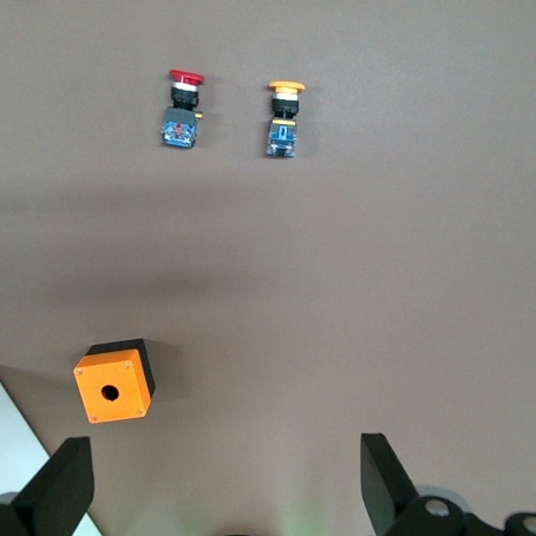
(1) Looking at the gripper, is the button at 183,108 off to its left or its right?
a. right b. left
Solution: b.
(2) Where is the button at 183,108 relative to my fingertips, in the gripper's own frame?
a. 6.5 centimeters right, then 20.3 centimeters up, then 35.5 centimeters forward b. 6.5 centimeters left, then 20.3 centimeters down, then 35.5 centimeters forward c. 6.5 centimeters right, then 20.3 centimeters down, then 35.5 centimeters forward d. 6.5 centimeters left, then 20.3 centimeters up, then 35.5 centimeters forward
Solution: d.
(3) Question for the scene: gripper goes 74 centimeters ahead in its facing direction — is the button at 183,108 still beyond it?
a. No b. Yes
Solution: a.
